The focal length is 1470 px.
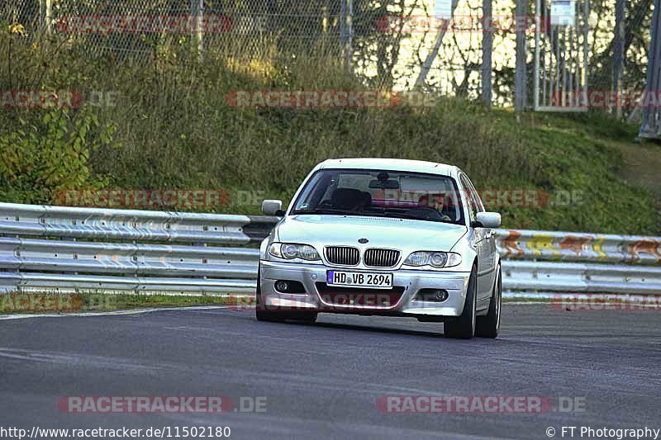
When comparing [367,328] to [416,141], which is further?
[416,141]

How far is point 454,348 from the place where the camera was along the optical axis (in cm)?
1145

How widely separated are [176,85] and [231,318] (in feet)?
40.2

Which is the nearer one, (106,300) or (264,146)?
(106,300)

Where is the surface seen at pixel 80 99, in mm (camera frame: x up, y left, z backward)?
(1812, 3754, -22062)

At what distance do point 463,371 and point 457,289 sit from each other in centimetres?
270

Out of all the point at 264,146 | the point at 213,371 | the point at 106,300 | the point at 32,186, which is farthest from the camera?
the point at 264,146

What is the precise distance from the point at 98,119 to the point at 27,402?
15.4m

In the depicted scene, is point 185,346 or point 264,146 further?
point 264,146

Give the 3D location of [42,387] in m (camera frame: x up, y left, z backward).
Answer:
(-0.88, 1.51, -7.69)

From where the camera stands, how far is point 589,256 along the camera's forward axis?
849 inches

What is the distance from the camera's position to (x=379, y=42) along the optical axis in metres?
27.0

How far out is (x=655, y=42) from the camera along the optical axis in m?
29.5

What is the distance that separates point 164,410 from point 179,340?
3.16 m

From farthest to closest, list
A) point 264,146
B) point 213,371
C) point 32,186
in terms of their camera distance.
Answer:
point 264,146
point 32,186
point 213,371

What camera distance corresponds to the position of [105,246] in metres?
16.3

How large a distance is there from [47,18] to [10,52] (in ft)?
7.43

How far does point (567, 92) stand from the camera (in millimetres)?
30141

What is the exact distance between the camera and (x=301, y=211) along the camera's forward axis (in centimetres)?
1335

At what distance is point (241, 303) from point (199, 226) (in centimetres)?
149

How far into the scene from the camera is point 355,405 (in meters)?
7.75

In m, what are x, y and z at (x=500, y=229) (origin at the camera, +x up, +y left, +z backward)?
(-0.14, -2.37, -20.55)

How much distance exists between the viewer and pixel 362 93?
2669 cm
